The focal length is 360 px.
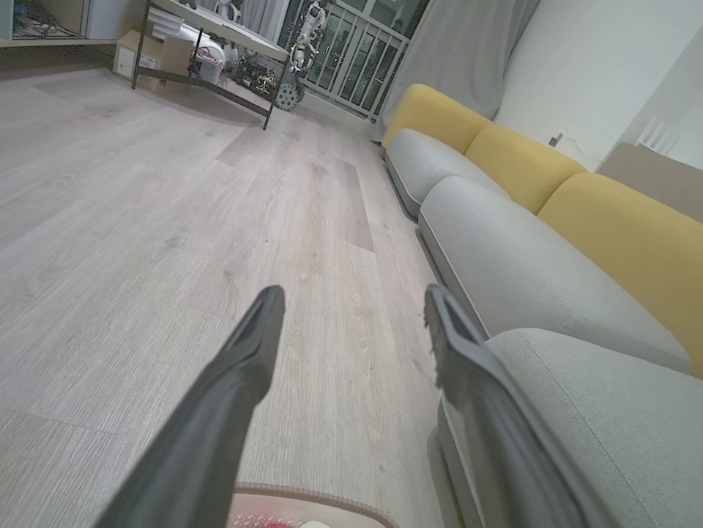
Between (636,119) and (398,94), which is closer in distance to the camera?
(636,119)

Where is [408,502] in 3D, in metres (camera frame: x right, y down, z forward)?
(0.103, 0.429, 0.646)

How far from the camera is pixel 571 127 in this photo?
225.4cm

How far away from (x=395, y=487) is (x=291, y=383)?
277 mm

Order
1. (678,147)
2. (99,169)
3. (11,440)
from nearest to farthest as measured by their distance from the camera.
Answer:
1. (11,440)
2. (99,169)
3. (678,147)

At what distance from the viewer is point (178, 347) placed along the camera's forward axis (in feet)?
2.324

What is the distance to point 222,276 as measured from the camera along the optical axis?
0.933 metres

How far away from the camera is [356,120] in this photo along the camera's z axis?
3.587 m

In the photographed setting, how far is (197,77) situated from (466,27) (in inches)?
94.64

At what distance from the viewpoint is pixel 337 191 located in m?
1.852

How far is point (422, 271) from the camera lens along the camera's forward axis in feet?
4.847

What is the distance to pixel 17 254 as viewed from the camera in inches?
28.31

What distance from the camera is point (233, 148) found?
171.0cm

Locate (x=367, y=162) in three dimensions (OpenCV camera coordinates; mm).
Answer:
(115, -758, 2643)

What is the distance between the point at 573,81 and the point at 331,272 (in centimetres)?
240.4

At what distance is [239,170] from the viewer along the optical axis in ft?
5.034

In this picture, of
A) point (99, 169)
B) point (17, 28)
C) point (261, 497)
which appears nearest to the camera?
point (261, 497)

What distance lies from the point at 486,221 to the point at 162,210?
108.1 centimetres

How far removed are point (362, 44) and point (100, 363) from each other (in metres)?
3.704

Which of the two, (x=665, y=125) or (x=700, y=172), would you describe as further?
(x=665, y=125)

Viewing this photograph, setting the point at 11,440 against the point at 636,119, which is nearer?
the point at 11,440

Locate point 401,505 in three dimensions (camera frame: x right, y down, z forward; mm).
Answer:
(88, 428, 636)

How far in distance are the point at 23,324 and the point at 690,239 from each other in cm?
182.0
